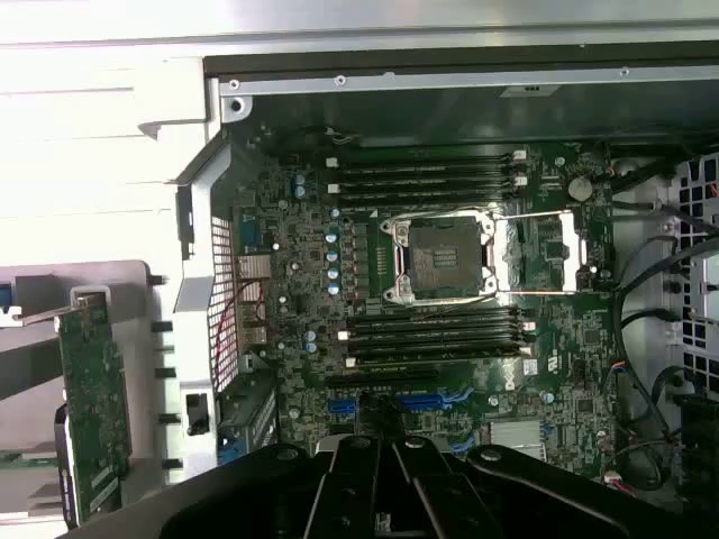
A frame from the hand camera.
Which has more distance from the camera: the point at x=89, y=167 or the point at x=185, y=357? point at x=89, y=167
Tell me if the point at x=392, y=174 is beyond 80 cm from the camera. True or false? False
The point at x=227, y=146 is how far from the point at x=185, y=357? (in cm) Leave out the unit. 10.6
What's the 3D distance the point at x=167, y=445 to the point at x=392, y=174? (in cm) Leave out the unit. 29.9
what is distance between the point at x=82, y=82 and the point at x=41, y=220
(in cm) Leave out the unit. 12.2
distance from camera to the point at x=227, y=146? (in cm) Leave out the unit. 22.1
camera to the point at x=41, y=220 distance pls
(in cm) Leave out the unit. 37.2
